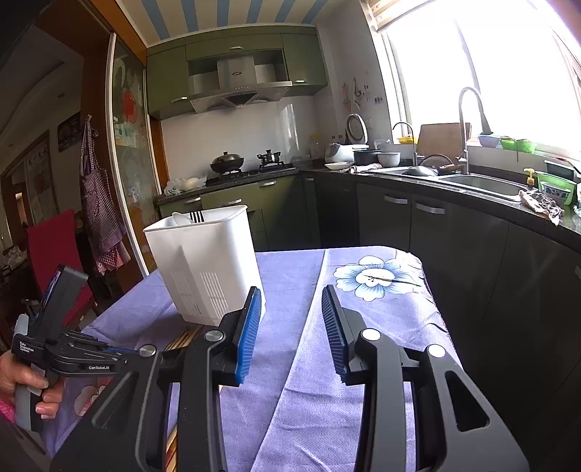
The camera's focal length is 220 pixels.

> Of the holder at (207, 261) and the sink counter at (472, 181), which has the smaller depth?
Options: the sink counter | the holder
the holder
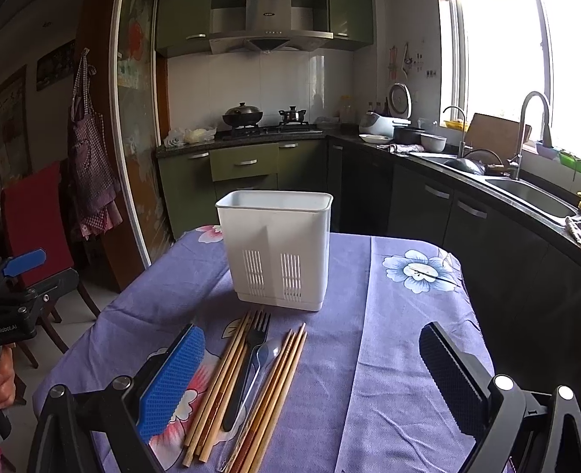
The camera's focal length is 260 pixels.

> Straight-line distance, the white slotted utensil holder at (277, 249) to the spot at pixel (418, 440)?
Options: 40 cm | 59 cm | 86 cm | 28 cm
28 cm
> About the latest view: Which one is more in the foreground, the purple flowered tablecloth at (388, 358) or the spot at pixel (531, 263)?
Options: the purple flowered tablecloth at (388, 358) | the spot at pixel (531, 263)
the purple flowered tablecloth at (388, 358)
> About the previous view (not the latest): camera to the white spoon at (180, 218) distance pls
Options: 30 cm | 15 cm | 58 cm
30 cm
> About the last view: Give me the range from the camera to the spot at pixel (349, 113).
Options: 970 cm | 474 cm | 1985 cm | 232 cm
232 cm
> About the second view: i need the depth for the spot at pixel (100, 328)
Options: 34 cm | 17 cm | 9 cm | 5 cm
34 cm
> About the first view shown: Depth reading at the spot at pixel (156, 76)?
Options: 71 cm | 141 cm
141 cm
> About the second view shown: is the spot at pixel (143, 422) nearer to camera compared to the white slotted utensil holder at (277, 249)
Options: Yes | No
Yes
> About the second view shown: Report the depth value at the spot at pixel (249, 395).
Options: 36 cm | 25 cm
25 cm
